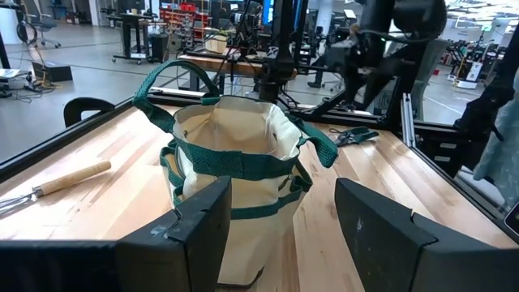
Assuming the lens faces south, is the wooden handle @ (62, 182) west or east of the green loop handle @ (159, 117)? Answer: east
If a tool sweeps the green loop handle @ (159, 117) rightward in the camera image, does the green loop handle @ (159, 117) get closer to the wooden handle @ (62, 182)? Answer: no
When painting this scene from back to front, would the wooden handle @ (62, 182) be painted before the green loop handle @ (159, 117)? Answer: yes
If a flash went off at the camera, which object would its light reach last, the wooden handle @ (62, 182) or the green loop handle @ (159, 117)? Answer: the wooden handle
